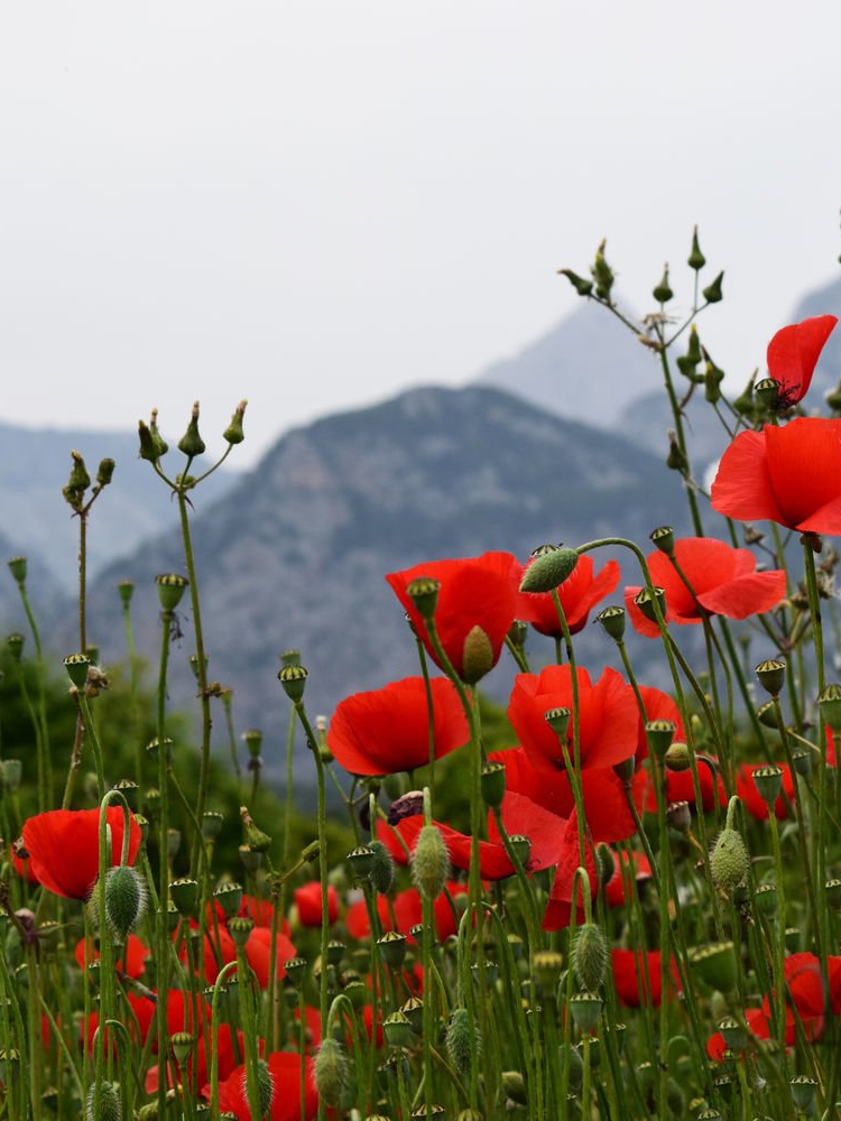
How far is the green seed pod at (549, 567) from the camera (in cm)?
134.0
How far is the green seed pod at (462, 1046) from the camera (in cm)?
136.6
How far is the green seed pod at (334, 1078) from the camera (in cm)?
132.4
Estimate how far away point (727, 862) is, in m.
1.329
